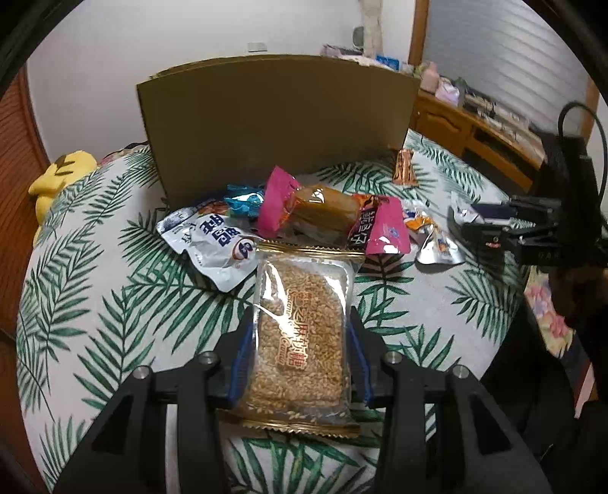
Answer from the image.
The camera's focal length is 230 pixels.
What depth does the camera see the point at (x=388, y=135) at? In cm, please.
roughly 26.1cm

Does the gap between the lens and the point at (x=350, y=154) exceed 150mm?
yep

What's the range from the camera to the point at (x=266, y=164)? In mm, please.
roughly 212mm

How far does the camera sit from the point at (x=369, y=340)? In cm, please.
roughly 9.1cm

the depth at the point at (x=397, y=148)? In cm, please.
roughly 28.7cm

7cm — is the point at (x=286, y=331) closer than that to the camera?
nope

